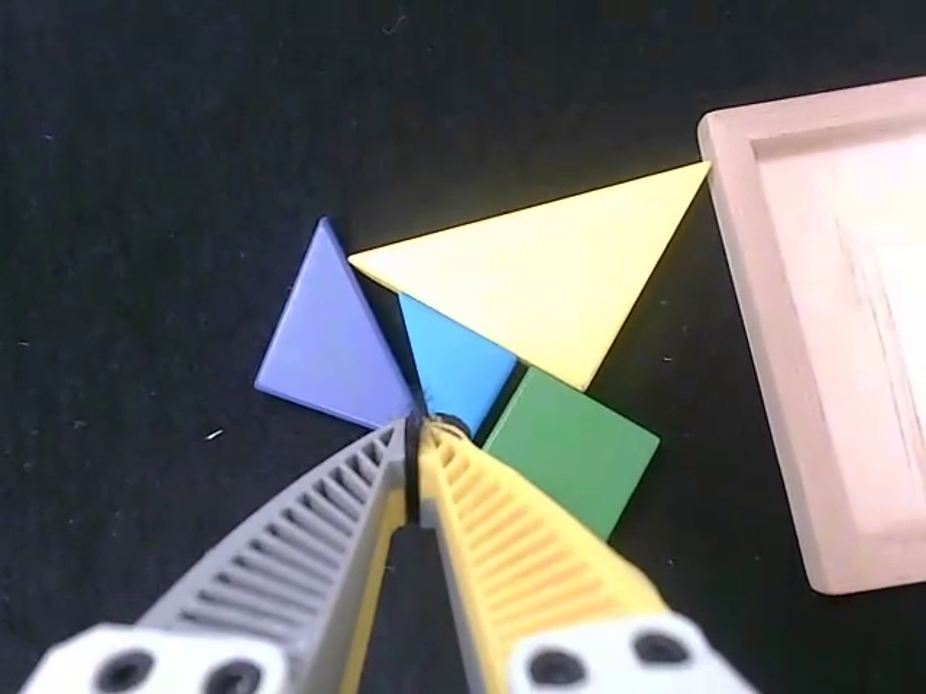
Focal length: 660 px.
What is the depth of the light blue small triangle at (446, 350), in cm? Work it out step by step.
Real span ≈ 1.9 cm
Edge pixels: (423, 393), (460, 326)
Span in the image = sqrt((460 - 423)^2 + (393 - 326)^2) = 77 px
Depth = focal length * real span / span in the image = 660 * 1.9 / 77 = 16.3 cm
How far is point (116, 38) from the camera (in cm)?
20.1
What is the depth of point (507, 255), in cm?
16.5
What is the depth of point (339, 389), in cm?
15.9
